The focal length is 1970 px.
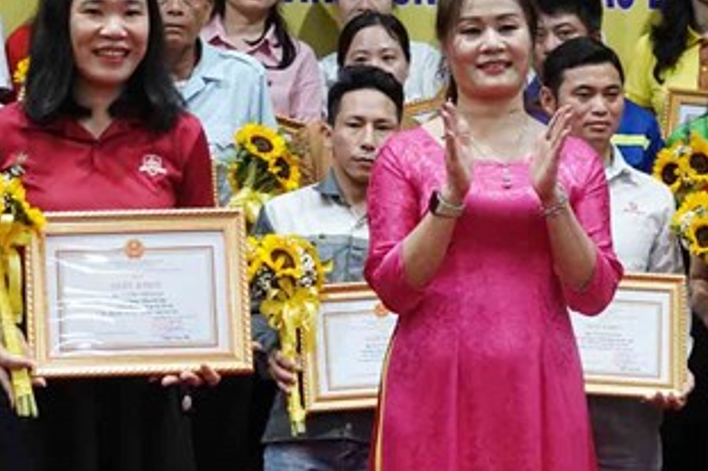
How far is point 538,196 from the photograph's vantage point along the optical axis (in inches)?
140

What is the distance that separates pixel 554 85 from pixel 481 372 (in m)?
1.94

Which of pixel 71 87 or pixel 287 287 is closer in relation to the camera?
pixel 71 87

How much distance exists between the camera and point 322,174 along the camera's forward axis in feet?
19.0

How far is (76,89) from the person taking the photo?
3.92m

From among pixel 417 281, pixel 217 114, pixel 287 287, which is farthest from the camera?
pixel 217 114

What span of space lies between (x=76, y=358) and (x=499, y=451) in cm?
87

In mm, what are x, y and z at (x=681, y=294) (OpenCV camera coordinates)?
(835, 150, 5077)

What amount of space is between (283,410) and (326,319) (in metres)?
0.30

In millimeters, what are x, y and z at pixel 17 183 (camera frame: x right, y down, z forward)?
(-664, -103, 3865)

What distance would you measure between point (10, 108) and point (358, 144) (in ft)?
4.83

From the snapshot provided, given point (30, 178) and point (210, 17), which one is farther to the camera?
point (210, 17)

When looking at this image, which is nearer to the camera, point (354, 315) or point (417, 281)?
point (417, 281)

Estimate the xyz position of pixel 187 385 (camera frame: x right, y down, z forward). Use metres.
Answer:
(-0.34, 0.31, 4.02)

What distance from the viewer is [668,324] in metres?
5.05

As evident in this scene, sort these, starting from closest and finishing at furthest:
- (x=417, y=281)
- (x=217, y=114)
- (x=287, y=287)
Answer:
(x=417, y=281), (x=287, y=287), (x=217, y=114)

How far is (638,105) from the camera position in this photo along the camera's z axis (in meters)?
6.33

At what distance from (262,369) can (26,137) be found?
1.58 m

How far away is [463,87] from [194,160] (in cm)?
62

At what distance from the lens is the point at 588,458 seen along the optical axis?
147 inches

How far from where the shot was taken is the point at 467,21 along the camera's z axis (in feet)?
12.2

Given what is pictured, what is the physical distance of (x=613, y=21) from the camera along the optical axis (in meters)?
7.09

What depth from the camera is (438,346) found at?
12.1 ft
